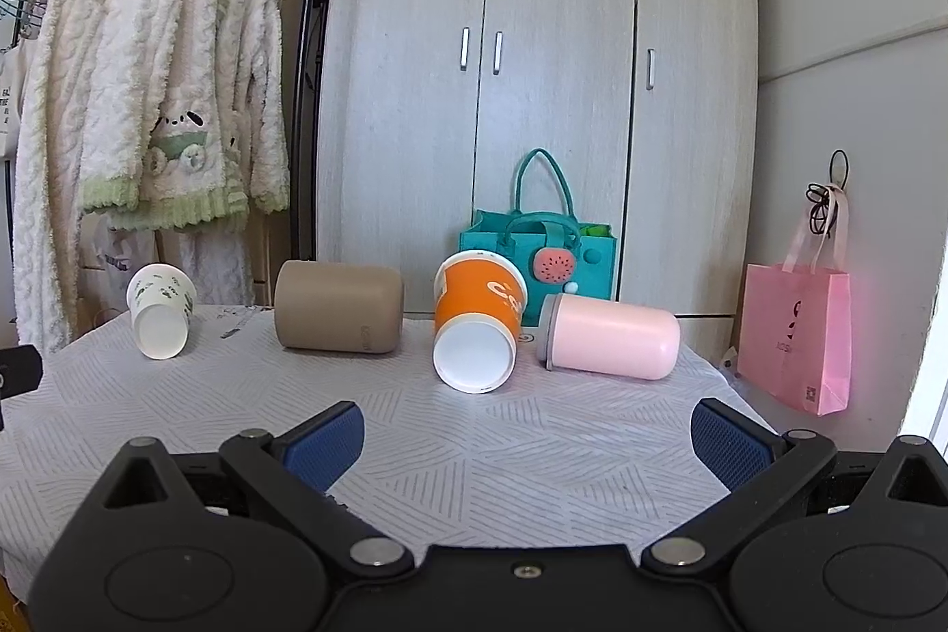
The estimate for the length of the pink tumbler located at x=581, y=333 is 0.12 meters.
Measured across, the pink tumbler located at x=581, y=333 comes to 0.06 meters.
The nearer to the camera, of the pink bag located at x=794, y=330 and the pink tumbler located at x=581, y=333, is the pink tumbler.
